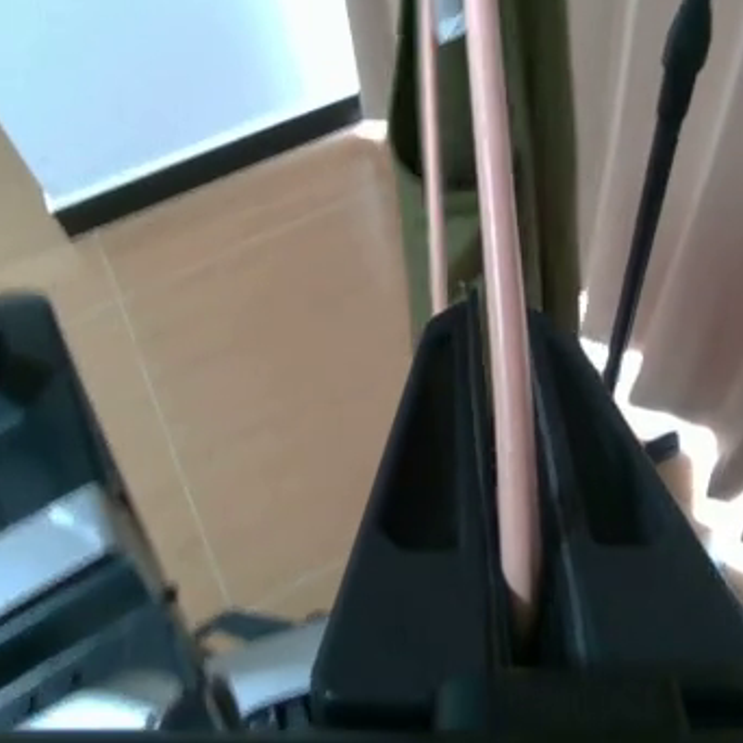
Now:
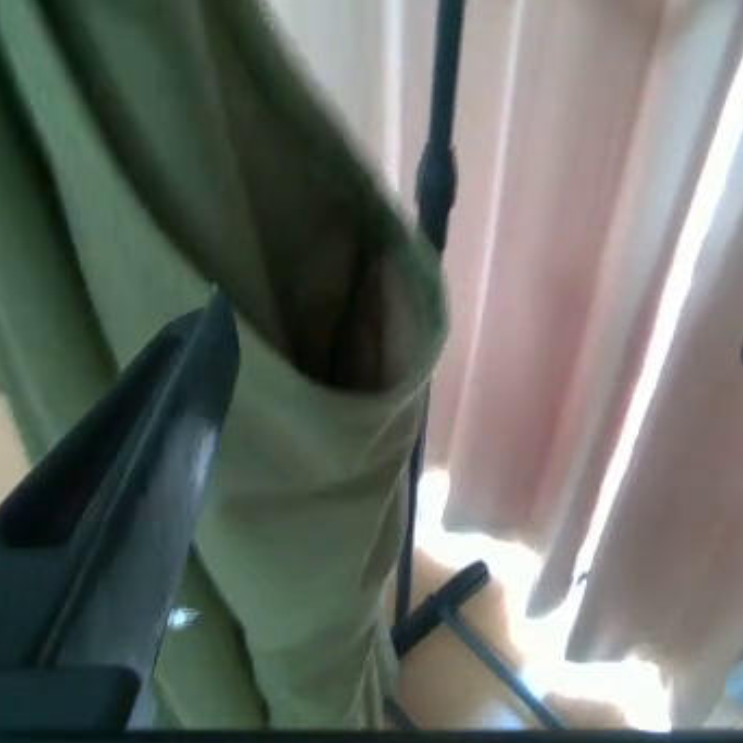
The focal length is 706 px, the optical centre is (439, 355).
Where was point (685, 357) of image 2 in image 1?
out of view
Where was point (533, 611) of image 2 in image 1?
[714, 491]
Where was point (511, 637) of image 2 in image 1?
[691, 511]
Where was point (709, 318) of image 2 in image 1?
out of view
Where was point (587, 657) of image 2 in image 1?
out of view
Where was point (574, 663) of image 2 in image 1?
out of view
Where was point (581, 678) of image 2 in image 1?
out of view
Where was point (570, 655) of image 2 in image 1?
out of view
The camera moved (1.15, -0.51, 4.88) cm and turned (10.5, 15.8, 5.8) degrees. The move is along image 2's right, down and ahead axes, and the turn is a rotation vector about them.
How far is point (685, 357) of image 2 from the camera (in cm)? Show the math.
Match in image 1: out of view, so can't triangulate
Depth by eye ≈ 60.3 cm
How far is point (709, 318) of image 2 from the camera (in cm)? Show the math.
Match in image 1: out of view, so can't triangulate
Depth by eye ≈ 56.7 cm
